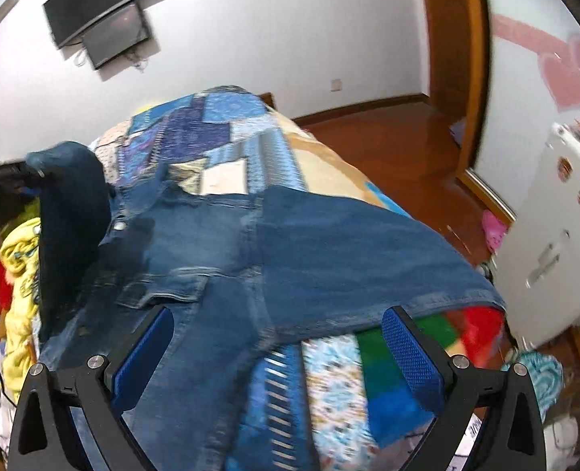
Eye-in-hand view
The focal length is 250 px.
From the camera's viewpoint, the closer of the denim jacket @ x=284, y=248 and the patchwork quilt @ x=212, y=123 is the denim jacket.
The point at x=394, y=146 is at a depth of 1303 mm.
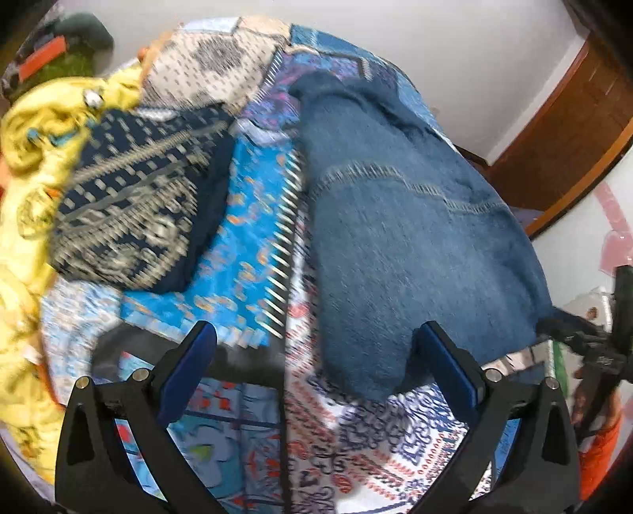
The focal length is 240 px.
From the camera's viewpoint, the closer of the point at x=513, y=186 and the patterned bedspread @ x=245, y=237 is the patterned bedspread @ x=245, y=237.
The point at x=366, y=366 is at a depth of 114 mm.
